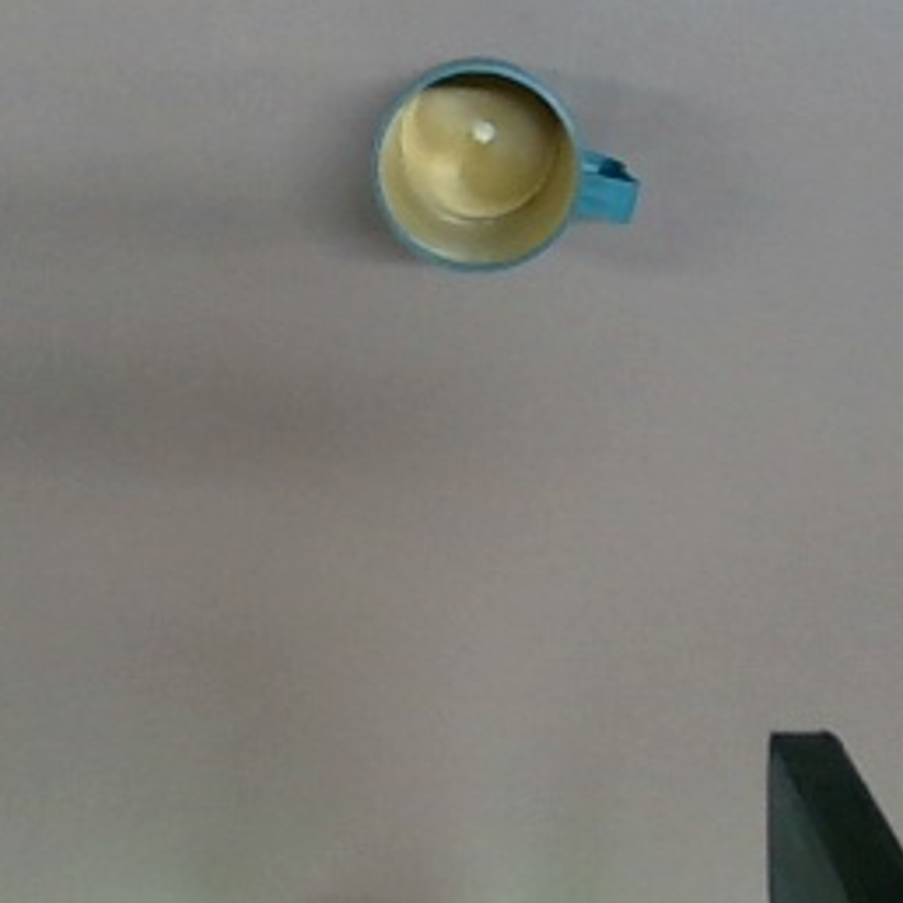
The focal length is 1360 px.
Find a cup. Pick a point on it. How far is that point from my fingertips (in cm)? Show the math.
Where the fingertips would meet: at (371, 761), depth ≈ 16.4 cm
Cup: at (488, 173), depth ≈ 61.6 cm
Forward = object depth - fingertip depth = 61.6 - 16.4 = 45.2 cm
Right of the fingertips ≈ 2.3 cm
Down from the fingertips ≈ -10.3 cm
Distance = sqrt(forward^2 + right^2 + down^2) = sqrt(45.2^2 + 2.3^2 + (-10.3)^2) = 46.4 cm
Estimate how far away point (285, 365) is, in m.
0.648
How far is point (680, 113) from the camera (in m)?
0.614
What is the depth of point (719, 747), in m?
0.680
